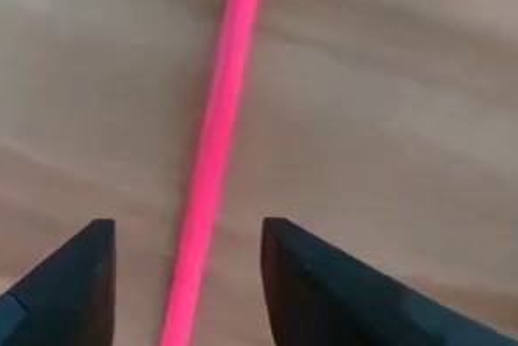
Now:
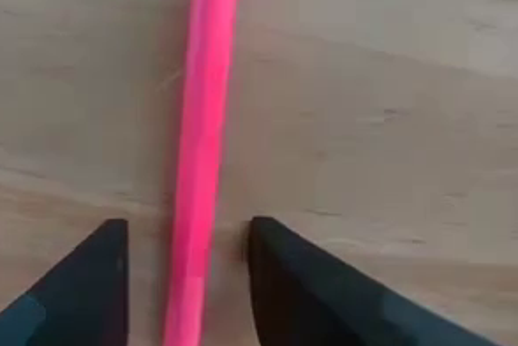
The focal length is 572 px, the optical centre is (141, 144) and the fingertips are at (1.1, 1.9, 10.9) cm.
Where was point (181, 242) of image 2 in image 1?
[188, 235]
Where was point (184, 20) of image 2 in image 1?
[207, 77]
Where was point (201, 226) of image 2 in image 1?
[207, 221]
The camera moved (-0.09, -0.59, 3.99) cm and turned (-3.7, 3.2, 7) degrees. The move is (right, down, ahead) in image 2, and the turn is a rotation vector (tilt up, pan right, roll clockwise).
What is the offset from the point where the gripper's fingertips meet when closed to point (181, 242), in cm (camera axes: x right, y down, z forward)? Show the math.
Match in image 1: (188, 235)
Lens distortion: small
Without the rotation = (188, 235) rotated by (3.7, -3.2, -7) degrees = (164, 193)
Shift in y = 193 - 242 = -49 px
Pixels from centre = 193 - 144 = 49 px
Depth = (focal length * move down - pixels from centre * move ahead) / shift = (572 * (-0.59) - 49 * 3.99) / (-49) = (-337.48 - 195.51) / (-49) = -532.99 / (-49) = 10.9 cm
Right of the camera = (x - centre x) * depth / focal length = (181 - 141) * 10.9 / 572 = 0.8 cm
Down from the camera = (y - centre y) * depth / focal length = (242 - 144) * 10.9 / 572 = 1.9 cm
From the fingertips = (right, down, depth) - fingertips = (0.8, 1.9, 10.9) - (1.1, 1.9, 10.9) = (-0.3, 0.0, 0.0) cm
Between the fingers? yes
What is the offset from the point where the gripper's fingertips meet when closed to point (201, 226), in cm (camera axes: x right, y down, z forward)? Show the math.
Match in image 1: (207, 221)
Lens distortion: small
Without the rotation = (207, 221) rotated by (3.7, -3.2, -7) degrees = (181, 177)
Shift in y = 177 - 226 = -49 px
Pixels from centre = 177 - 144 = 33 px
Depth = (focal length * move down - pixels from centre * move ahead) / shift = (572 * (-0.59) - 33 * 3.99) / (-49) = (-337.48 - 131.67) / (-49) = -469.15 / (-49) = 9.6 cm
Right of the camera = (x - centre x) * depth / focal length = (201 - 141) * 9.6 / 572 = 1.0 cm
Down from the camera = (y - centre y) * depth / focal length = (226 - 144) * 9.6 / 572 = 1.4 cm
From the fingertips = (right, down, depth) - fingertips = (1.0, 1.4, 9.6) - (1.1, 1.9, 10.9) = (-0.1, -0.5, -1.3) cm
Between the fingers? yes
